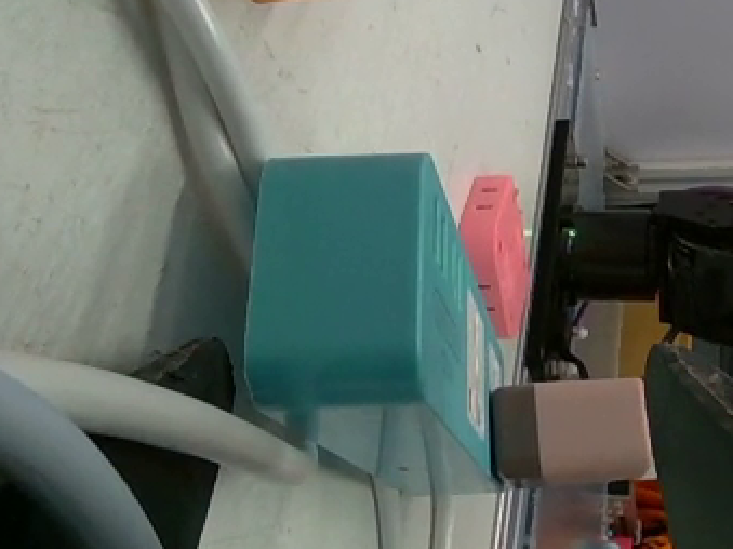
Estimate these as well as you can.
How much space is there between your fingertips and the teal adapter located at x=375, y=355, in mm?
The distance separating the teal adapter located at x=375, y=355 from the fingertips is 12 millimetres.
